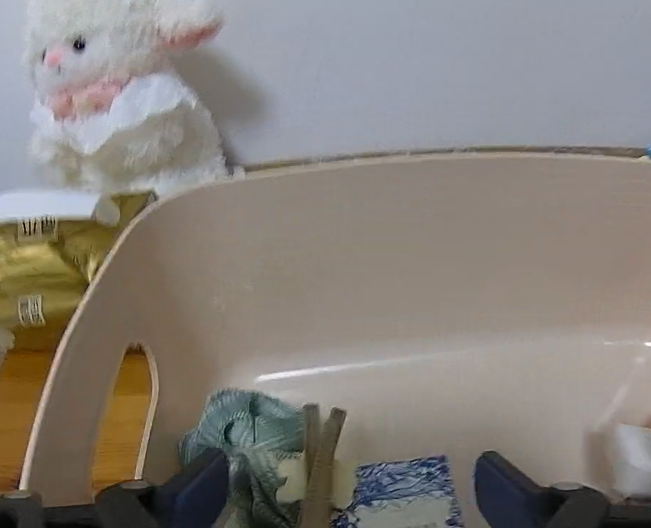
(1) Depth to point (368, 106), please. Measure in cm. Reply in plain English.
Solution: Depth: 49.0cm.
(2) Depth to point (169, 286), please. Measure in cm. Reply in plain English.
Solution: Depth: 23.2cm.
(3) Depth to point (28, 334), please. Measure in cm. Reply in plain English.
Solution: Depth: 31.6cm.
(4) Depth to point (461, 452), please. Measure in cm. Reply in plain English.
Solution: Depth: 24.3cm.
